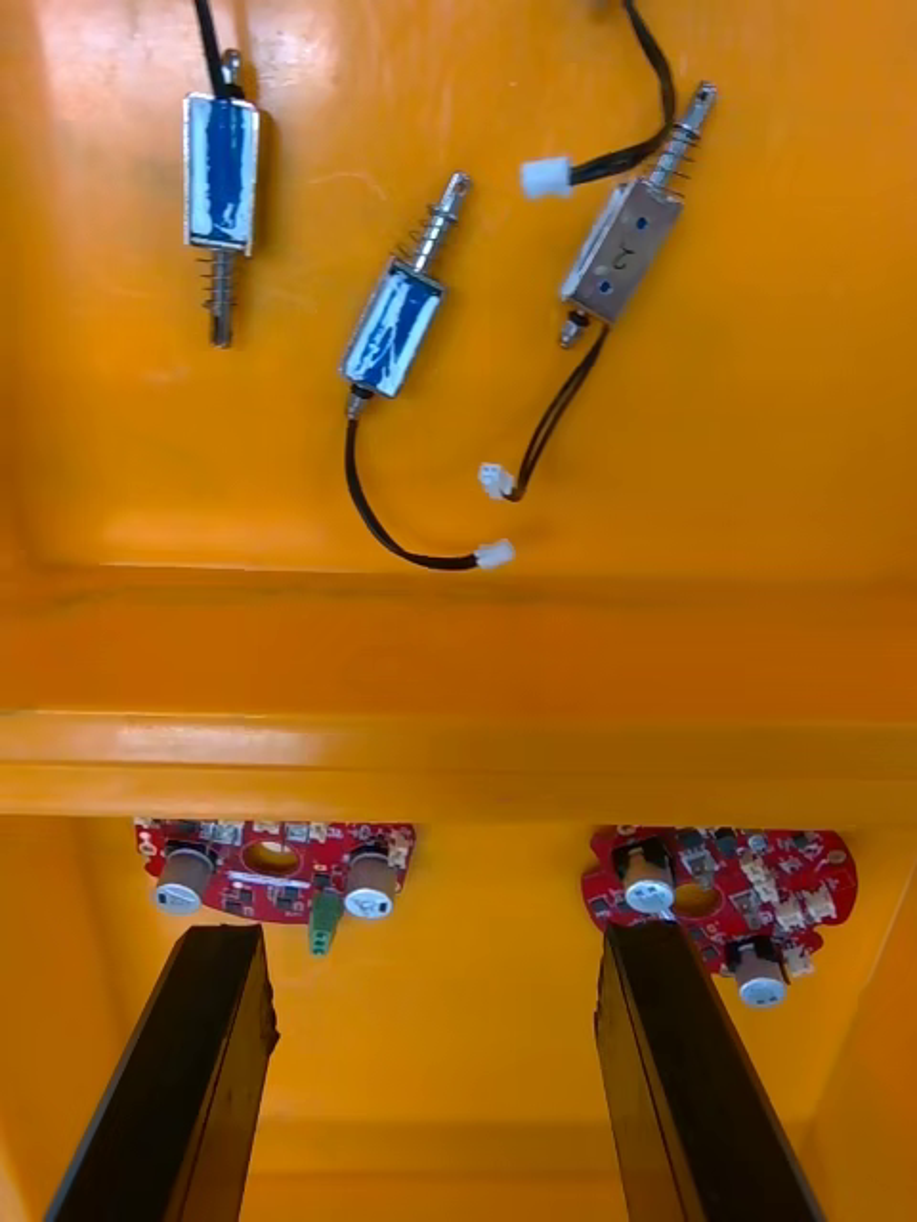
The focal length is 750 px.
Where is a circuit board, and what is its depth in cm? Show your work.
Location: (721, 888)
Edges: (583, 896), (852, 903)
Span in pixels = √((852 − 583)² + (903 − 896)²) = 269 px
Actual span ≈ 9.1 cm
Depth = focal length × actual span ÷ span in pixels = 750 × 9.1 ÷ 269 = 25.4 cm
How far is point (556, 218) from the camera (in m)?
0.181
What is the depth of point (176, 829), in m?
0.247
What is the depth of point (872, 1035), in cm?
29.2
